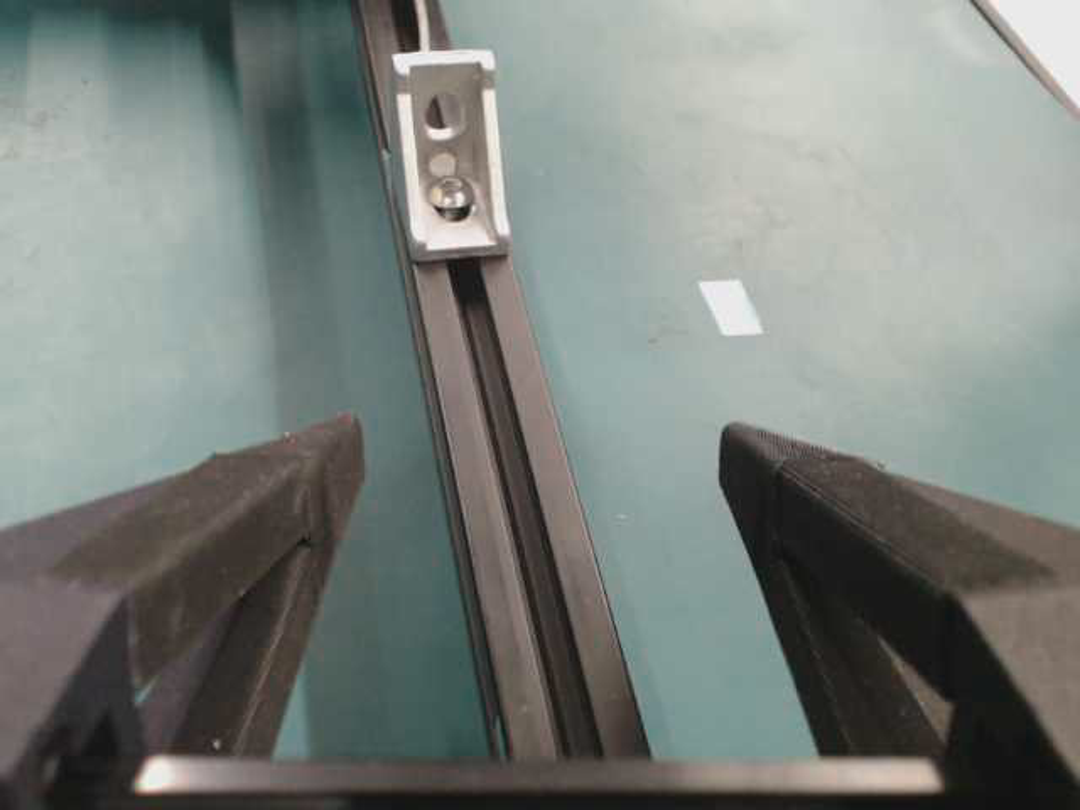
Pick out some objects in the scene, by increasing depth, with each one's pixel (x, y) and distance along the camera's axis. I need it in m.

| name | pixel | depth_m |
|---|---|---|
| black aluminum extrusion rail | [554, 679] | 0.153 |
| metal screw | [451, 196] | 0.208 |
| silver metal corner bracket | [448, 156] | 0.212 |

